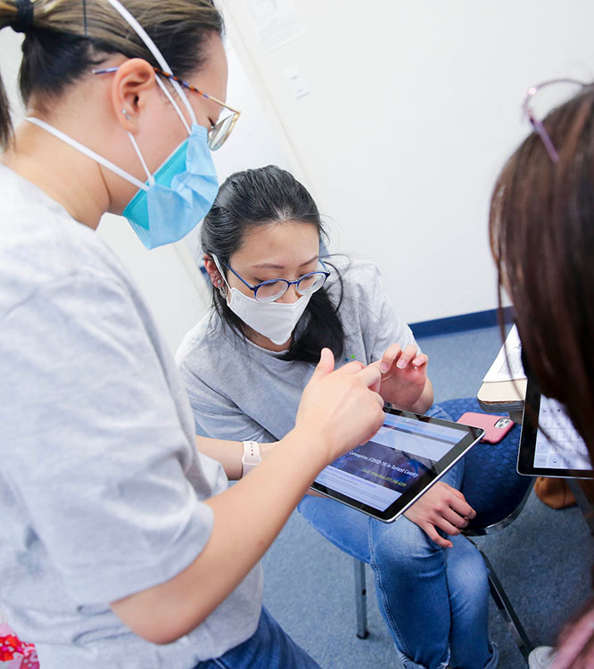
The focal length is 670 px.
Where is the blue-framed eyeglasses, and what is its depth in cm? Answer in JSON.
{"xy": [282, 284], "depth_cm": 90.2}
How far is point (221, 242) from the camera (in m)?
0.913
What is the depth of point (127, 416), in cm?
46.7
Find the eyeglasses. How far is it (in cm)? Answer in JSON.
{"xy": [214, 129], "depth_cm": 66.4}
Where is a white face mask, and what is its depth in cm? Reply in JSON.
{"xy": [268, 315], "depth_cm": 91.6}
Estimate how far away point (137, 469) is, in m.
0.462
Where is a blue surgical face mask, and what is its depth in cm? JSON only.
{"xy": [176, 194], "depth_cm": 66.4}
